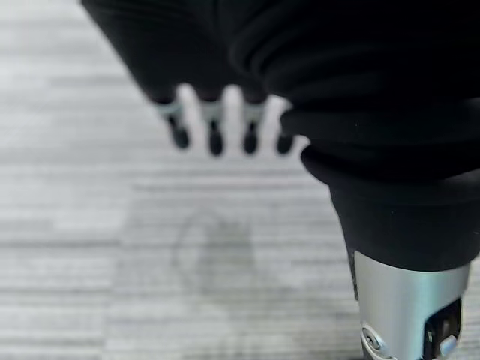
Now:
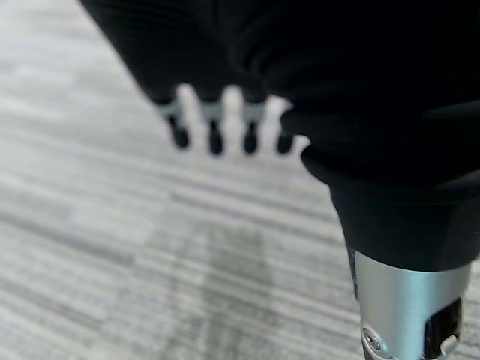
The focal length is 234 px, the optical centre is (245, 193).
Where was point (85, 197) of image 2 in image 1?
[58, 208]
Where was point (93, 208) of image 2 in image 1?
[69, 215]
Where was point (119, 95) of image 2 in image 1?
[51, 112]
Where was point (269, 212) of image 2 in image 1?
[211, 180]
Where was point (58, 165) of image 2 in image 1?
[20, 188]
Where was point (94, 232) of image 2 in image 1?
[78, 231]
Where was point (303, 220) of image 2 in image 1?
[236, 179]
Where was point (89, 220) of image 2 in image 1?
[70, 224]
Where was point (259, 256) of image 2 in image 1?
[212, 211]
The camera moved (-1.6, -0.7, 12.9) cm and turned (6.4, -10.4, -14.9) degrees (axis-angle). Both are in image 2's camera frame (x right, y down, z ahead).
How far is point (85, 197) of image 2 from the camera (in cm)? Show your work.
Match in image 1: (58, 208)
Lens distortion: small
Corrected for the turn = (58, 208) rotated by (-6.4, 10.4, 14.9) degrees = (118, 193)
Disparity in x = 118 - 85 = 33 px
Pixels from centre = 118 - 245 = -127 px
Depth = (focal length × move right - pixels from centre × move ahead) / disparity = (234 × (-1.6) - (-127) × 12.9) / 33 = (-374.4 - (-1638.3)) / 33 = 1263.9 / 33 = 38.3 cm
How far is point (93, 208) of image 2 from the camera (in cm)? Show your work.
Match in image 1: (69, 215)
Lens distortion: small
Corrected for the turn = (69, 215) rotated by (-6.4, 10.4, 14.9) degrees = (124, 201)
Disparity in x = 124 - 93 = 31 px
Pixels from centre = 124 - 245 = -121 px
Depth = (focal length × move right - pixels from centre × move ahead) / disparity = (234 × (-1.6) - (-121) × 12.9) / 31 = (-374.4 - (-1560.9)) / 31 = 1186.5 / 31 = 38.3 cm
